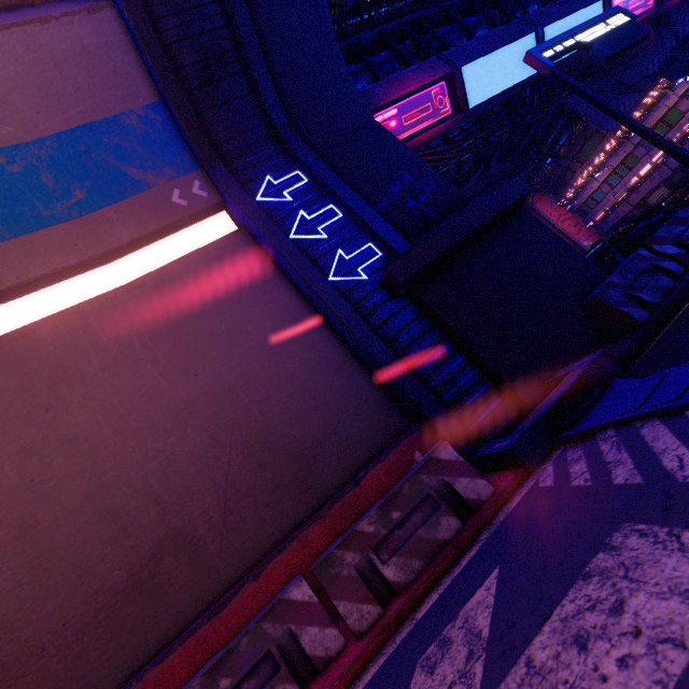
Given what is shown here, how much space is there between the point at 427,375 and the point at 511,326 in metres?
2.02

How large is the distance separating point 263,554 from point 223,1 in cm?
1120

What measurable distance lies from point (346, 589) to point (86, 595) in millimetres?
4053

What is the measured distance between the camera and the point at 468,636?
2850 mm

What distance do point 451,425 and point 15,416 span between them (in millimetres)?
7767

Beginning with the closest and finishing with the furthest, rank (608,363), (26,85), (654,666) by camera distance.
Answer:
(654,666) < (608,363) < (26,85)

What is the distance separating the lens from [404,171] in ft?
30.3

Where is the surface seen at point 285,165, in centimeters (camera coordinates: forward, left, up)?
(895, 152, 465)

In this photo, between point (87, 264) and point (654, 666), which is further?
point (87, 264)

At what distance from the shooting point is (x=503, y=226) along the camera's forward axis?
813 cm

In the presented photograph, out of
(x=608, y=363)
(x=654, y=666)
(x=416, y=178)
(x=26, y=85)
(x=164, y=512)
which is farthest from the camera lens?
(x=416, y=178)

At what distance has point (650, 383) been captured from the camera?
13.5 feet

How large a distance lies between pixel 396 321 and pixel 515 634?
18.0 feet

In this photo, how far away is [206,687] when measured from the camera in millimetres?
3768

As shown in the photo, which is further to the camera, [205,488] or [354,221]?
[354,221]

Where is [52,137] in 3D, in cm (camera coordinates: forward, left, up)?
(705, 598, 424)

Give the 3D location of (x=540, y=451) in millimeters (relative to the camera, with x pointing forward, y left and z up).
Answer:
(4773, -2722, -1484)

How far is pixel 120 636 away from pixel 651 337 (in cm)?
946

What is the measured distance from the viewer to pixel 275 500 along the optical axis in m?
6.20

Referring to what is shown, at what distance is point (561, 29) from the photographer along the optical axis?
14.6m

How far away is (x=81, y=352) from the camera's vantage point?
6801 millimetres

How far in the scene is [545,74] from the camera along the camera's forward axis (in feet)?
34.5
